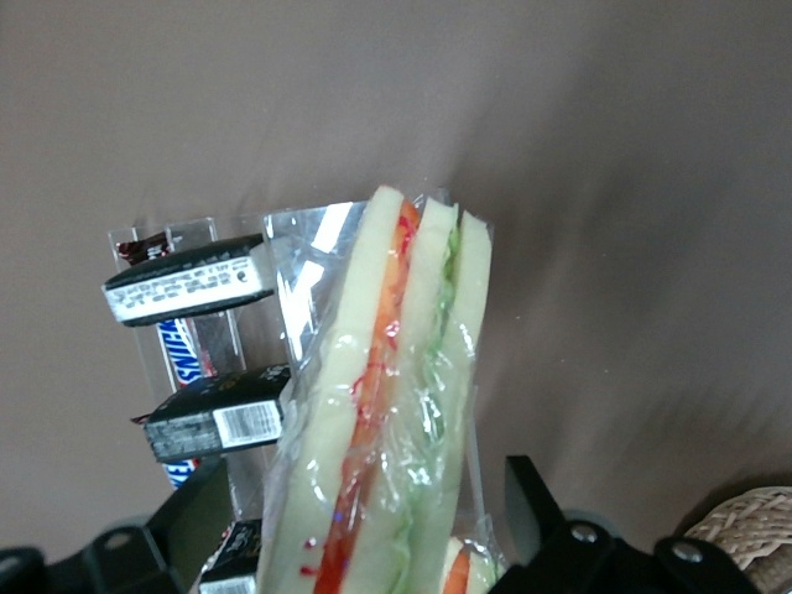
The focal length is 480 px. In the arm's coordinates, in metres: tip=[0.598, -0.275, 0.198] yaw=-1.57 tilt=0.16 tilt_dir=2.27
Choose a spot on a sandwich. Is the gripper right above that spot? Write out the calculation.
Sandwich: pixel (384, 408)
Going straight down, the gripper lands at: (371, 461)
Error right in the image ≈ 0.007 m
Error up in the image ≈ 0.023 m
Image right, in the arm's axes = (cos(yaw), sin(yaw)) = (cos(-1.57), sin(-1.57)) = (0.001, -1.000)
Image up, in the arm's axes = (-sin(yaw), cos(yaw)) = (1.000, 0.001)
Move = error right × image right + error up × image up = 0.007 × (0.001, -1.000) + 0.023 × (1.000, 0.001) = (0.023, -0.007) m
Goal = tip + move = (0.598, -0.275) + (0.023, -0.007) = (0.621, -0.282) m
Distance to move = √(0.023² + (-0.007)²) = 0.024 m
Lined up (within 0.02 m)? 0.024 ≥ 0.02, so no
